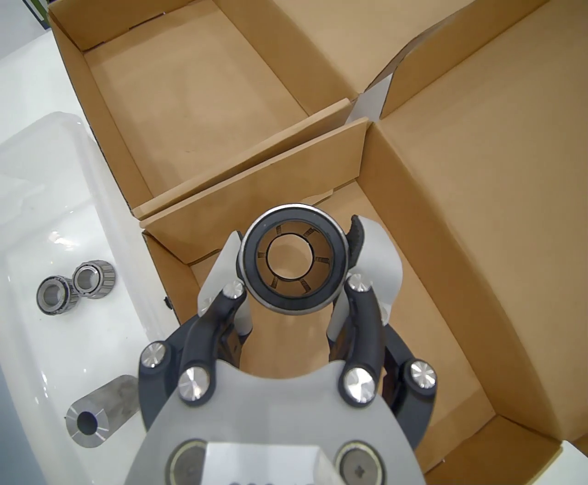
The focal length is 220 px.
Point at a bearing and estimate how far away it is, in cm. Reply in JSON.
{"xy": [252, 265], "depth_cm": 10.1}
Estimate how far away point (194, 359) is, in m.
0.064
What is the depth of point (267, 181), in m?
0.182
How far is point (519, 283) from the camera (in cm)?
14.1
